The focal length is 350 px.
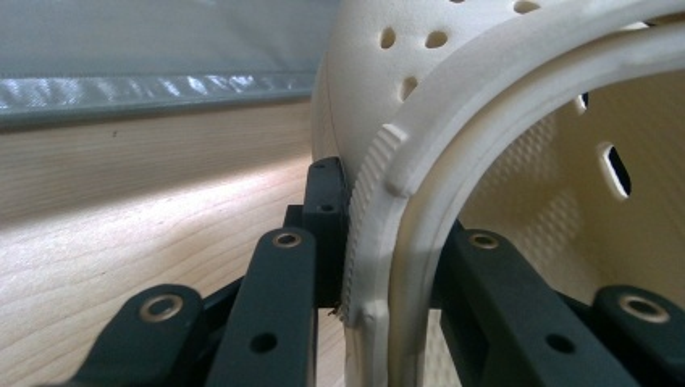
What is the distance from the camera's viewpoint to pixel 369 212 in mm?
73

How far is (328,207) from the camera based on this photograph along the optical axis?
0.286 ft

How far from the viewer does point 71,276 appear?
172 millimetres

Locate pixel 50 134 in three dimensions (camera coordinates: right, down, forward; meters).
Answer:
(-0.159, -0.032, 0.190)

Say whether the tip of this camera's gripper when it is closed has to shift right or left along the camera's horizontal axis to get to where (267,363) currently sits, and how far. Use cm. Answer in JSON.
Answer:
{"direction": "left", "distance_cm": 2.0}

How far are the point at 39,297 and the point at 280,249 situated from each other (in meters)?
0.160

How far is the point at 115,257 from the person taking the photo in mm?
187

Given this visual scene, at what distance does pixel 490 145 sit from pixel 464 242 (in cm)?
2.1

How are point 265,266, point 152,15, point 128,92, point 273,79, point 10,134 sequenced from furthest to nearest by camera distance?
point 273,79 → point 152,15 → point 128,92 → point 10,134 → point 265,266

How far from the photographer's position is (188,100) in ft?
0.821

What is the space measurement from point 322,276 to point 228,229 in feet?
0.542

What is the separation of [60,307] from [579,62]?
8.64 inches

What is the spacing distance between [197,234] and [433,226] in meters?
0.183

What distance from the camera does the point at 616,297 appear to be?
6.1 cm

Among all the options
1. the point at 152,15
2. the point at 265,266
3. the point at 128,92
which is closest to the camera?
the point at 265,266

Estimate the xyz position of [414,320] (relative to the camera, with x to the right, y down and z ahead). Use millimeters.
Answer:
(16, 28, 78)

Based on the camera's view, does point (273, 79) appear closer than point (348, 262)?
No

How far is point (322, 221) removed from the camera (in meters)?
0.084

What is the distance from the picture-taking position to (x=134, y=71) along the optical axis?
9.17 inches

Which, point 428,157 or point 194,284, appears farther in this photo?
point 194,284

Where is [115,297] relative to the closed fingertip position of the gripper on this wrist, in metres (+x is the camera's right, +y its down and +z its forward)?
(-0.128, 0.052, 0.069)

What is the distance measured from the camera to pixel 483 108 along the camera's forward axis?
69mm

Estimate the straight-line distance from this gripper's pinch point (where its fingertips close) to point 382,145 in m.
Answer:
0.039

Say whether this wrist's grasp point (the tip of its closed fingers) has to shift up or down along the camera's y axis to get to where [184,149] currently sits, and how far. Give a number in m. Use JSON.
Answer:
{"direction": "up", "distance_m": 0.032}

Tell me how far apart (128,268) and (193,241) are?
0.038 m

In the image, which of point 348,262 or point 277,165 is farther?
point 277,165

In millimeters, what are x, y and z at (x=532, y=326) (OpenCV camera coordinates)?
(29, 20, 53)
